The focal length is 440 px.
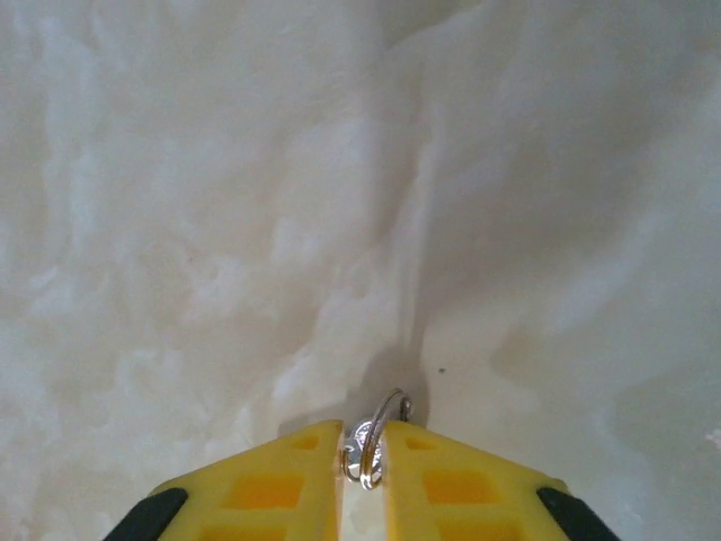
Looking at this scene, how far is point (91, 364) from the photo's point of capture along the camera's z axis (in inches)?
5.18

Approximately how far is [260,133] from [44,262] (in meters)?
0.084

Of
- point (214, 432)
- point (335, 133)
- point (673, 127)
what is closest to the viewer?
point (673, 127)

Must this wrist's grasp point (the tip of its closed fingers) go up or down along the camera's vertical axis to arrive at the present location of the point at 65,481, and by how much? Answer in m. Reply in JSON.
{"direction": "down", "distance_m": 0.034}

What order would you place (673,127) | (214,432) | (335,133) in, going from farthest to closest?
(214,432)
(335,133)
(673,127)

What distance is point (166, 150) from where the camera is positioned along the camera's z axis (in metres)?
0.112

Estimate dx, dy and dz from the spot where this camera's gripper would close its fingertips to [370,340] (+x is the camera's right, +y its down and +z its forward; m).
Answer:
(0.001, -0.020, 0.007)

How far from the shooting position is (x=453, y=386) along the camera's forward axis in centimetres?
9.6

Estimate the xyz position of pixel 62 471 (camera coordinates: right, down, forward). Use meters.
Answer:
(-0.099, 0.066, 0.143)

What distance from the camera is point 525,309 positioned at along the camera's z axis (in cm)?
8.9

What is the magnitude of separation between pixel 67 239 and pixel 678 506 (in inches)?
6.45

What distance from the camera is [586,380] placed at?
0.285ft

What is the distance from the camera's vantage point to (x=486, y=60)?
8.5 cm

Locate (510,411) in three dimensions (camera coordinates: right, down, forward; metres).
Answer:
(0.031, 0.030, 0.093)

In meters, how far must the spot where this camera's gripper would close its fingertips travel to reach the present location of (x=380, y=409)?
0.008

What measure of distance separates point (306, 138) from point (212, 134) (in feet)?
0.084

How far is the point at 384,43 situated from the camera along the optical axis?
91 millimetres

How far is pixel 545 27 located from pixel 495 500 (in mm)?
82

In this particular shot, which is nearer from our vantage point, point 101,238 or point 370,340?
point 370,340

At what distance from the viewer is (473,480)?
0.232 ft

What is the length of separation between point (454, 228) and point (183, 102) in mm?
74

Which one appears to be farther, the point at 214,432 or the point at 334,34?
the point at 214,432

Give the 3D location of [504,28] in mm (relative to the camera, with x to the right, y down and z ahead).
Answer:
(27, -46, 83)

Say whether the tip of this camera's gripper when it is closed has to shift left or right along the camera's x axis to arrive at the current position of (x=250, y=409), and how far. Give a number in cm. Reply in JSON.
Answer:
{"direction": "left", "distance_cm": 3.0}

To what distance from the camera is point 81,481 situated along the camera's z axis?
5.55 inches

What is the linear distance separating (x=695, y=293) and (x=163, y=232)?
12.0cm

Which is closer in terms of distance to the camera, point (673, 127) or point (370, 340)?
point (673, 127)
